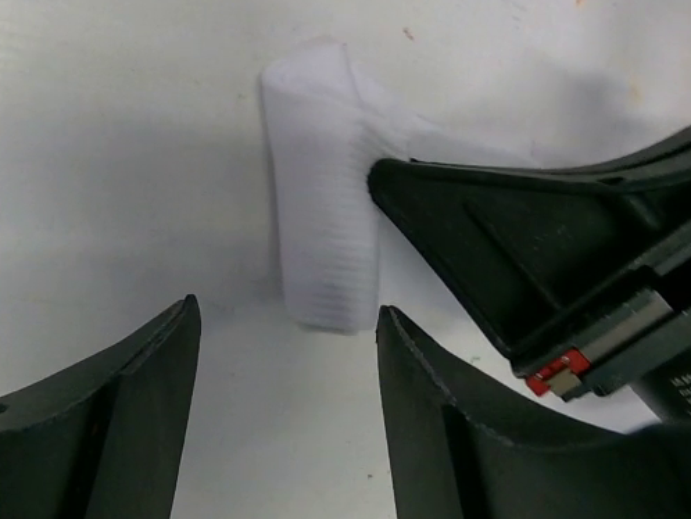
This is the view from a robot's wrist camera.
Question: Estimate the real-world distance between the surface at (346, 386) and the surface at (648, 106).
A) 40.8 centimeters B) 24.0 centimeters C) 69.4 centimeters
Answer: B)

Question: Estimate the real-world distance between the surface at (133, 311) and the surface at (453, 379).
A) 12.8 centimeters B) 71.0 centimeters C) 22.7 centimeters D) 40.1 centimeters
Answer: A)

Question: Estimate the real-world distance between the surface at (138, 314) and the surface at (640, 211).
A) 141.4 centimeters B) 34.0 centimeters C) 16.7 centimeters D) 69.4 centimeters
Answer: C)

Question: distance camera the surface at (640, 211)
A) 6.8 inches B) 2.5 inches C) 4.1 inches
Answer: A)

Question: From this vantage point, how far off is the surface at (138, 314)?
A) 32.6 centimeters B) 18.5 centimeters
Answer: B)

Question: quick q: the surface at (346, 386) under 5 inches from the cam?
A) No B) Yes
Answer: A)

